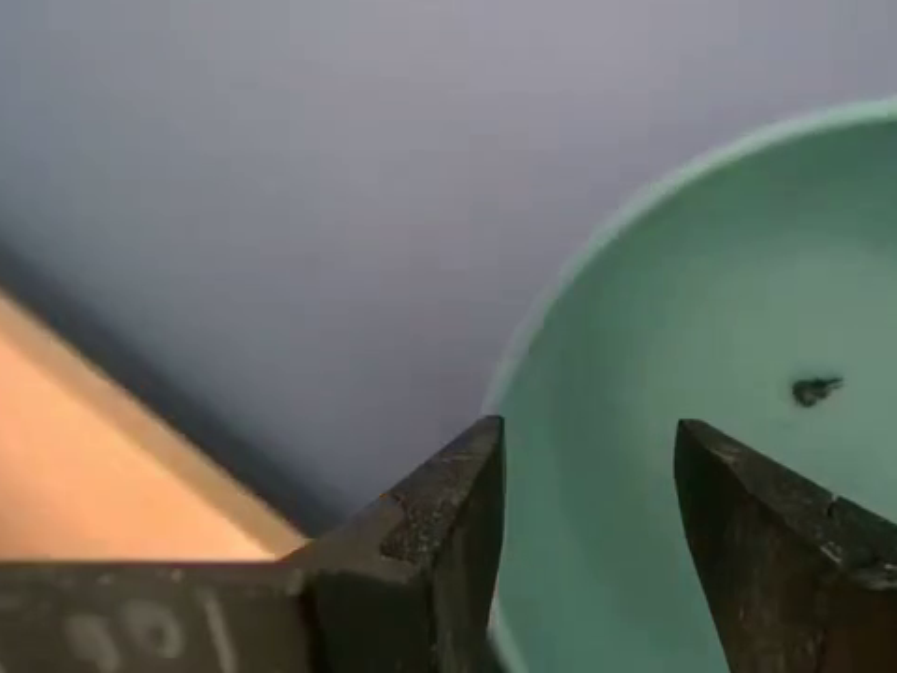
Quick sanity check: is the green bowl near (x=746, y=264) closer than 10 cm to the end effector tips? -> yep
